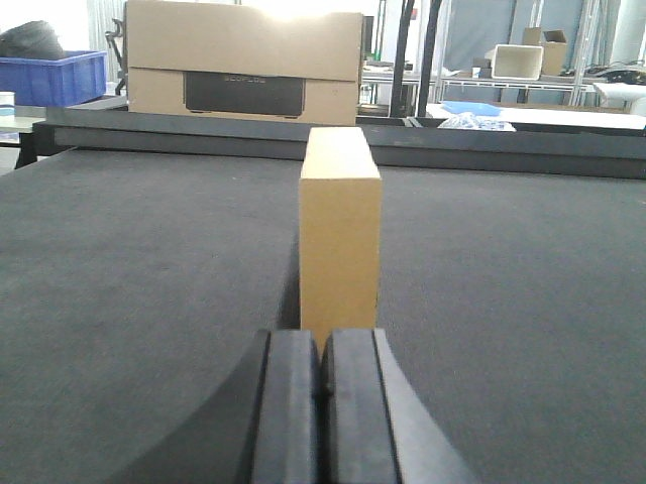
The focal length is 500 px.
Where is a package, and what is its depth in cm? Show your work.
Pixel: (340, 237)
Edge pixels: (299, 239), (380, 239)
Apparent size = 380 - 299 = 81 px
Real size ≈ 5.0 cm
Depth = focal length · real size / apparent size = 500 · 5.0 / 81 = 30.9 cm
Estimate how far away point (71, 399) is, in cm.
32.6
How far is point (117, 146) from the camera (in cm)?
103.6
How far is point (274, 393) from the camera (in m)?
0.093
